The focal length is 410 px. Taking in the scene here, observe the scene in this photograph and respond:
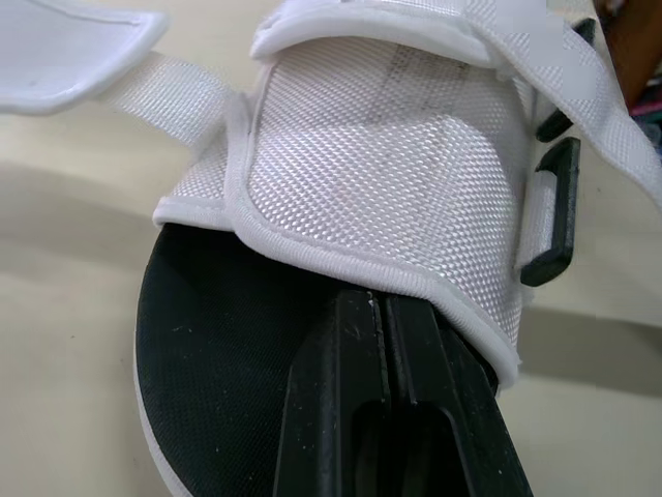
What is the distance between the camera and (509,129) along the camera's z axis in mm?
101

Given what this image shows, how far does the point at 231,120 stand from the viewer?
113mm

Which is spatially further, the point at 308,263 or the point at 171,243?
the point at 171,243

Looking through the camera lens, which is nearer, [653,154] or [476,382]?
[476,382]

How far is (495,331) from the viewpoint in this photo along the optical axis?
8.5 centimetres

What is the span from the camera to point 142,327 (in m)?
0.10

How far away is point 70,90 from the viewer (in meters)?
0.11

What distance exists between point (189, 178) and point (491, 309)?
8.6 centimetres

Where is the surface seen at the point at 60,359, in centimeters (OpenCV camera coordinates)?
(-7.6, 3.1, 11.2)

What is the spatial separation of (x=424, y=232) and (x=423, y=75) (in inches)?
1.65

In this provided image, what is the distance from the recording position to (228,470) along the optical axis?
82 mm

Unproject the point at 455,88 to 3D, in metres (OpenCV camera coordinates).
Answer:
(0.030, -0.039, 0.098)

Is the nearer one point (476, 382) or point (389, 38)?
point (476, 382)

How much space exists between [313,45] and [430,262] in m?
0.07

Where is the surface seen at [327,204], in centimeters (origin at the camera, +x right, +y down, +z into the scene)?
(-0.1, -1.0, 8.7)

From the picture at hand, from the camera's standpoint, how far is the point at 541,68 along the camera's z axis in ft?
0.30

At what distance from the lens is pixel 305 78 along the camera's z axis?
10.4 centimetres

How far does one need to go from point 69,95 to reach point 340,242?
0.308 ft

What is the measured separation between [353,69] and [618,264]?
11.1 cm

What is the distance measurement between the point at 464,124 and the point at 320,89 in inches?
1.45

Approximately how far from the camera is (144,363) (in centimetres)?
9.3
